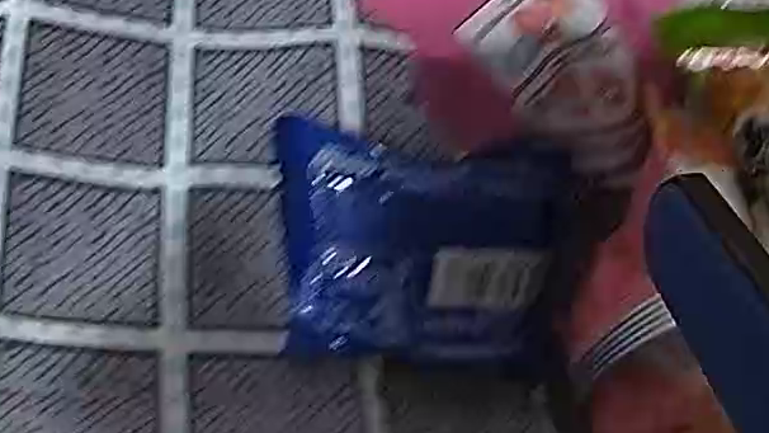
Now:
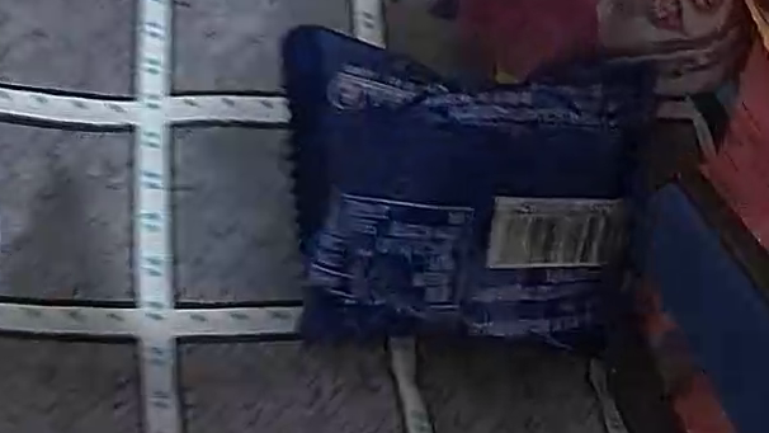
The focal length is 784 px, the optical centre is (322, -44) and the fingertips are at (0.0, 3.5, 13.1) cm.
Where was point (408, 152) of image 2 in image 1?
[370, 213]
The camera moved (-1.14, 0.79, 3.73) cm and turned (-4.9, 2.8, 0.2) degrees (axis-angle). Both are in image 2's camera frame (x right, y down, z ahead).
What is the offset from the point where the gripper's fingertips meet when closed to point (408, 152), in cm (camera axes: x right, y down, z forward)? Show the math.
Match in image 1: (370, 213)
Lens distortion: small
Corrected for the turn = (370, 213) rotated by (4.9, -2.8, -0.2) degrees = (332, 140)
Disparity in x = 332 − 408 = -76 px
Pixels from centre = 332 − 322 = 10 px
Depth = (focal length × move right − pixels from centre × move ahead) ÷ disparity = (784 × (-1.14) − 10 × 3.73) ÷ (-76) = (-893.76 − 37.3) ÷ (-76) = -931.06 ÷ (-76) = 12.3 cm
Right of the camera = (x − centre x) × depth ÷ focal length = (408 − 322) × 12.3 ÷ 784 = 1.3 cm
Down from the camera = (y − centre y) × depth ÷ focal length = (152 − (-44)) × 12.3 ÷ 784 = 3.1 cm
From the fingertips = (right, down, depth) − fingertips = (1.3, 3.1, 12.3) − (0.0, 3.5, 13.1) = (1.3, -0.4, -0.8) cm
Between the fingers? yes
